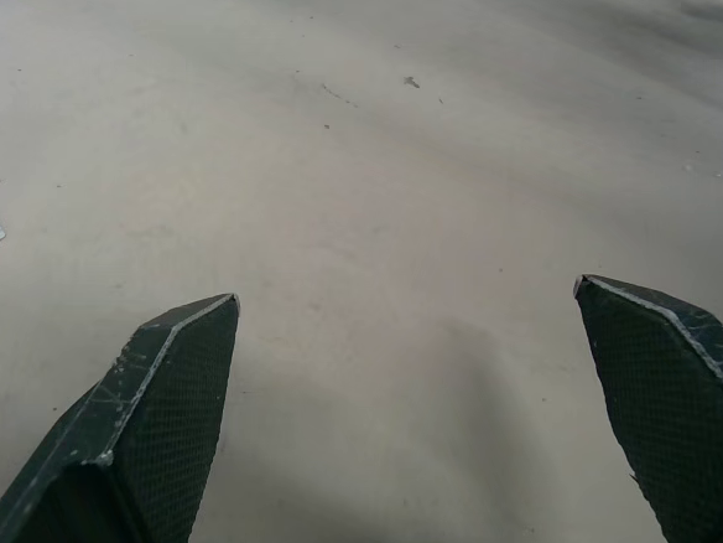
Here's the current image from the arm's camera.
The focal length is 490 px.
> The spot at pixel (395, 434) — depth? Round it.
11 centimetres
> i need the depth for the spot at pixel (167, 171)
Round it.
15 centimetres
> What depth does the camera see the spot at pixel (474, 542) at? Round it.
10 centimetres
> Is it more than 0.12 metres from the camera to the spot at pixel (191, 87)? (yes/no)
Yes
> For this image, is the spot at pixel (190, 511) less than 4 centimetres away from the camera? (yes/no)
No
